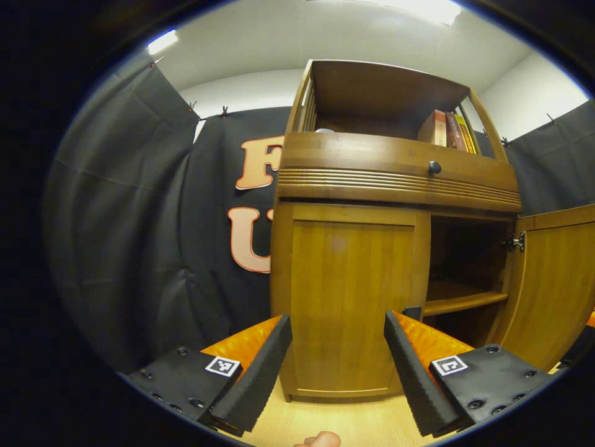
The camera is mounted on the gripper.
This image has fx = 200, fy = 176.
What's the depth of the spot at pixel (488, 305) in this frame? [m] About 0.311 m.
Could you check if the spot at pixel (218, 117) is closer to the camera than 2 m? Yes.
